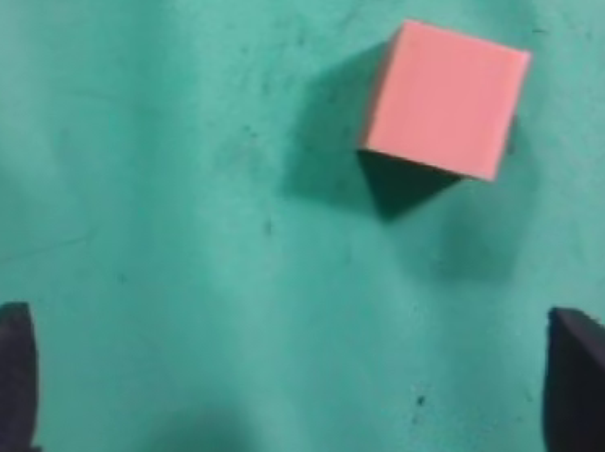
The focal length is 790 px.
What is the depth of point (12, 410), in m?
0.107
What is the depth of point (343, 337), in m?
0.204
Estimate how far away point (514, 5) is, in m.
0.211
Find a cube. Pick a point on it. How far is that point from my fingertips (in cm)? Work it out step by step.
Where the fingertips would meet: at (286, 306), depth ≈ 12.1 cm
Cube: at (446, 91), depth ≈ 18.0 cm
Forward = object depth - fingertip depth = 18.0 - 12.1 = 5.9 cm
Right of the fingertips ≈ 3.6 cm
Down from the fingertips ≈ -3.6 cm
Distance = √(forward² + right² + down²) = √(5.9² + 3.6² + (-3.6)²) = 7.8 cm
